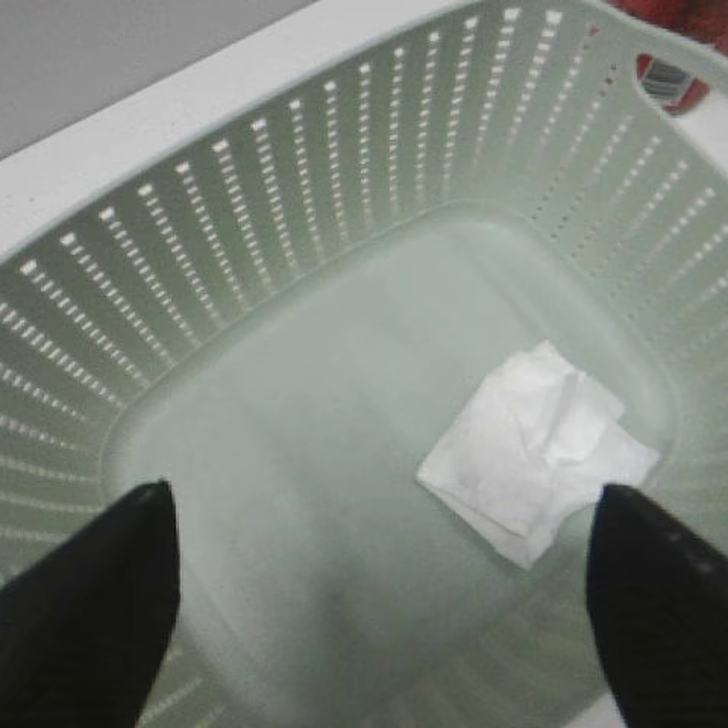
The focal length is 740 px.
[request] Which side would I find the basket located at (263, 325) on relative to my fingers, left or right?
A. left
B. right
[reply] A
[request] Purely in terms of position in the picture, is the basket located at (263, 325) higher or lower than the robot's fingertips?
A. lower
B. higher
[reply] B
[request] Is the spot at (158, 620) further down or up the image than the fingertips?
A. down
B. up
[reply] A
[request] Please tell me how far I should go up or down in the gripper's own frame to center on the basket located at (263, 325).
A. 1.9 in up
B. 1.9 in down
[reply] B
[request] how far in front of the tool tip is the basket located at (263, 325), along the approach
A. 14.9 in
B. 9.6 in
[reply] B
